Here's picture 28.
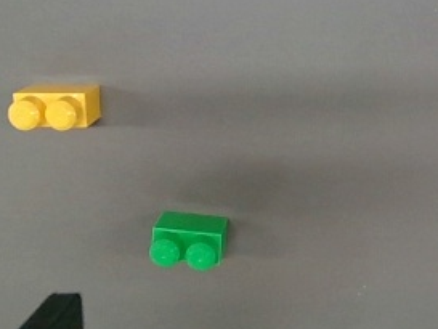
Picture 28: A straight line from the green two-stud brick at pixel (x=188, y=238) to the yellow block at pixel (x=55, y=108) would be 0.161 m long.
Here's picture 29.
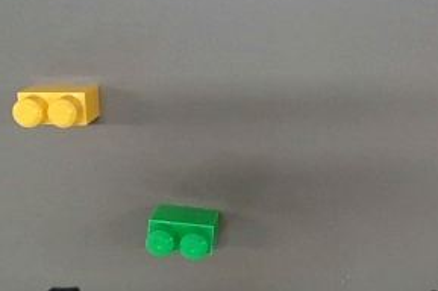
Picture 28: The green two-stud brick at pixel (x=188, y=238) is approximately 0.065 m in width.
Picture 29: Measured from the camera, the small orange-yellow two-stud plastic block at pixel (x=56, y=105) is 0.522 m away.
